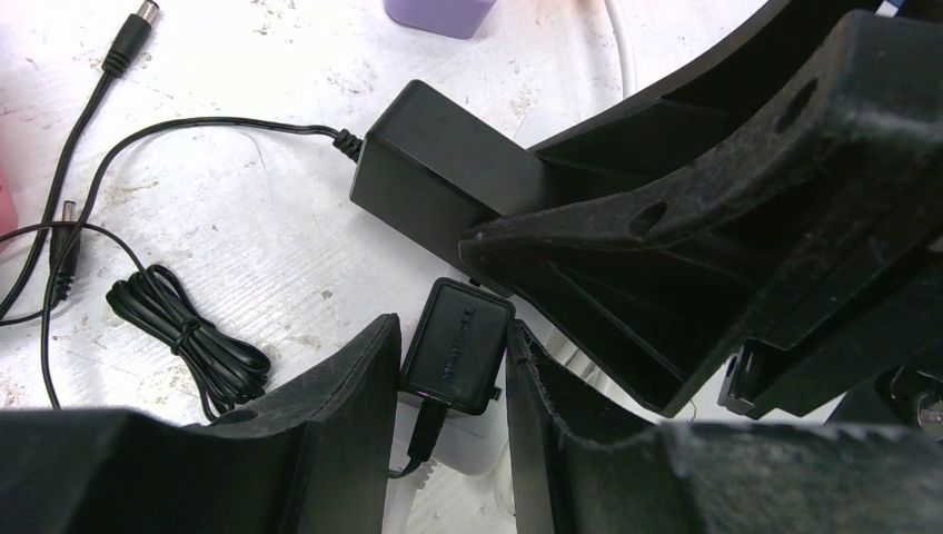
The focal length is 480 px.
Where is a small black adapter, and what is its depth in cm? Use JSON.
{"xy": [459, 339], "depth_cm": 13.7}
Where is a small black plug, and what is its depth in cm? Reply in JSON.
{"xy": [139, 25], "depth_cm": 19.2}
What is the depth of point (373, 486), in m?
0.10
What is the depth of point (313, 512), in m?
0.07
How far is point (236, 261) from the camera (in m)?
0.20
